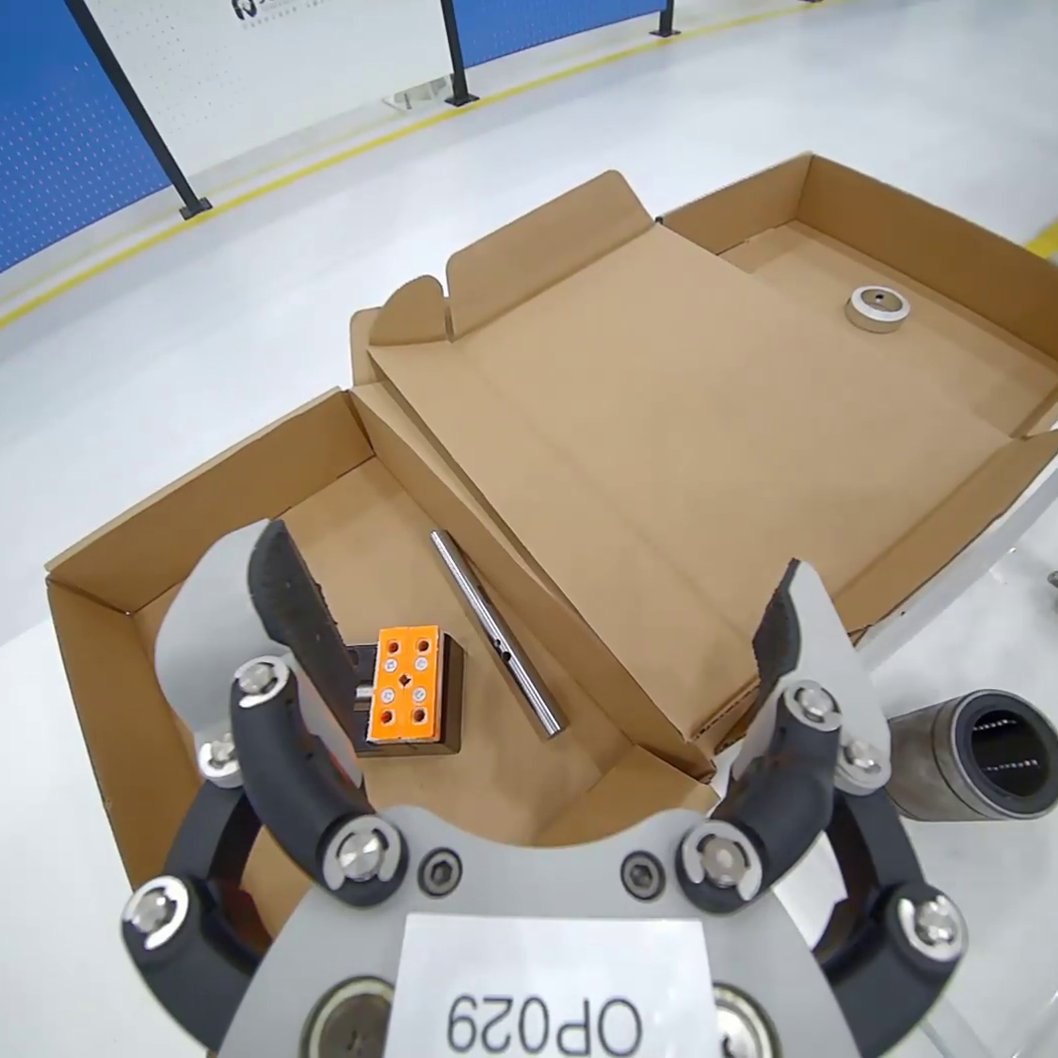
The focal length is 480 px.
Can I get the width of the orange block in cm? Return JSON.
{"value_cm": 3.5}
Give me the longest visible dimension of the orange block. [cm] Return JSON.
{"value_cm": 5.7}
Compare the depth of the steel rod and the orange block. Which is farther? Return JSON.
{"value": "steel rod"}
